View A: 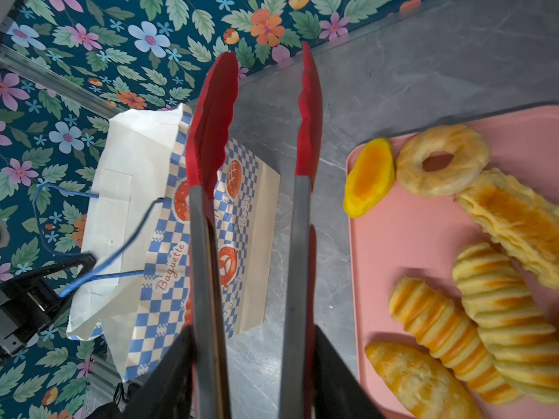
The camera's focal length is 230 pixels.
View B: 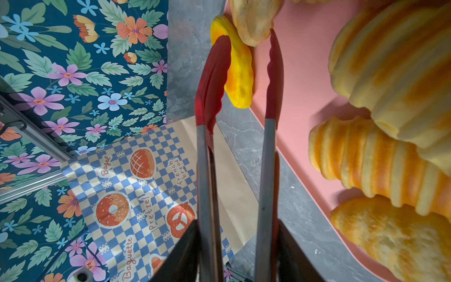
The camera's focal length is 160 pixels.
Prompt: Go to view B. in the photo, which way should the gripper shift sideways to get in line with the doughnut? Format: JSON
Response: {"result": "left"}

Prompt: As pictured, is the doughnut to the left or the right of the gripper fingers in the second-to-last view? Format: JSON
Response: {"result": "right"}

